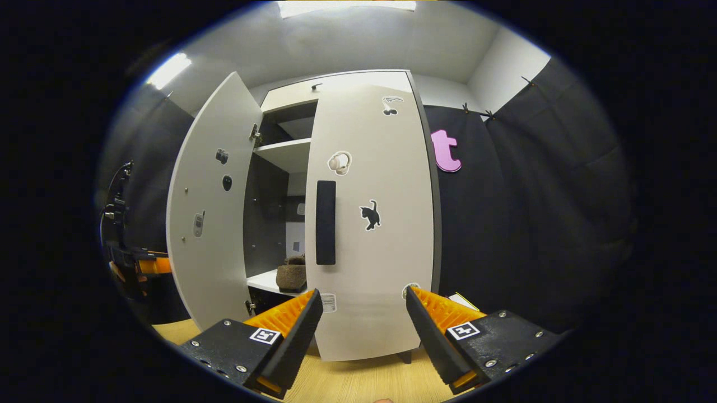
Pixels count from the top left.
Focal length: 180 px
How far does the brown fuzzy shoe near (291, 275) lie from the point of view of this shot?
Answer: 38.7 cm.
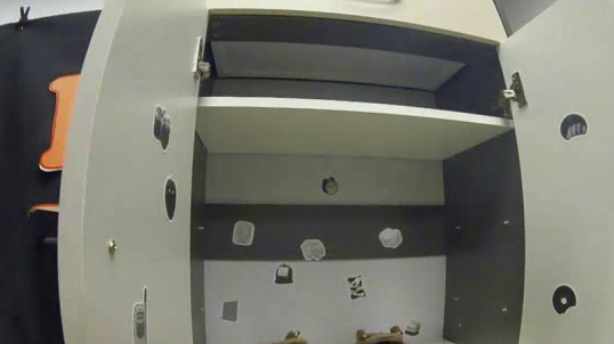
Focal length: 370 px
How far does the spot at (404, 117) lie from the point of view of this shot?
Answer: 53.0 cm.
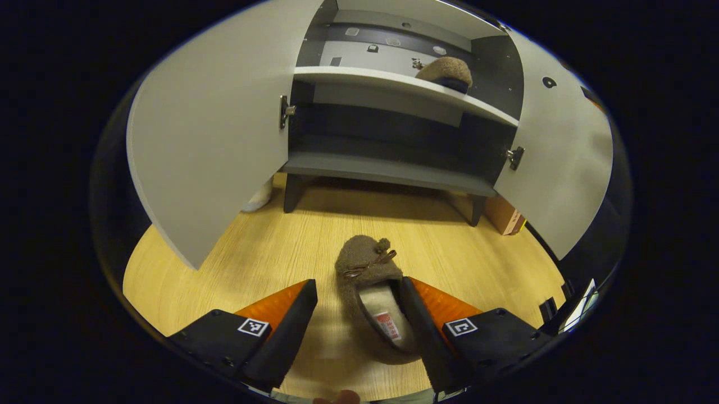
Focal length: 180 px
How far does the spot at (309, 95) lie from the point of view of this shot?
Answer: 39.8 cm.
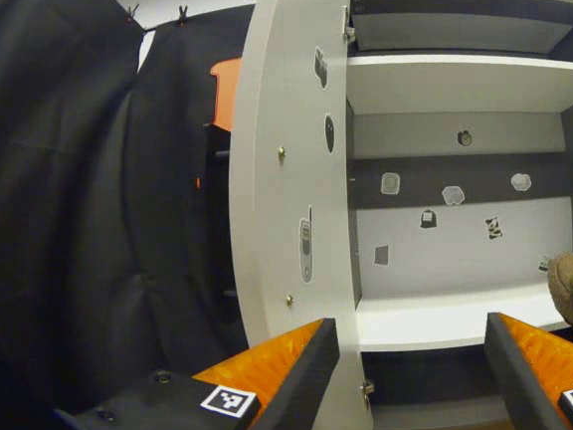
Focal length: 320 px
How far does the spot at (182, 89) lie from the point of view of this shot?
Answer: 96.7 cm.
